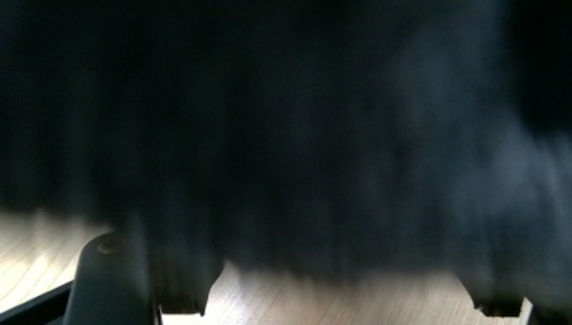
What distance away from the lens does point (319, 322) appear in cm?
14.7

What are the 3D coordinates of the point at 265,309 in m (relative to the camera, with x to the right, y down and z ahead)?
(-0.009, 0.065, 0.153)

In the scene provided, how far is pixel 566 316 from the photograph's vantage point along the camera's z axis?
0.064 m

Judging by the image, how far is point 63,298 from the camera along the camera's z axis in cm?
7.1

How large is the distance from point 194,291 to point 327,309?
8.8cm

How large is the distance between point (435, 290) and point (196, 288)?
11.2 cm

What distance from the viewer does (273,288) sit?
0.519ft

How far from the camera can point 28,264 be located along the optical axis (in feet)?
0.605

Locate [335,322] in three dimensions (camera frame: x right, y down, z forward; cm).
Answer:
(2.1, 6.8, 14.6)

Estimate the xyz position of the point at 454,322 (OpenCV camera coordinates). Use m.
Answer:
(0.069, 0.065, 0.140)

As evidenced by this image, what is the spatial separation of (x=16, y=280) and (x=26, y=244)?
2.0 centimetres

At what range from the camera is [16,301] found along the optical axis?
0.172m

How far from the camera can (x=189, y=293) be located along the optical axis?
7.8cm

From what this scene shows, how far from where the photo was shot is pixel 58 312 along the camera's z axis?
0.231 feet

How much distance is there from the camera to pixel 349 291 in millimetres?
153
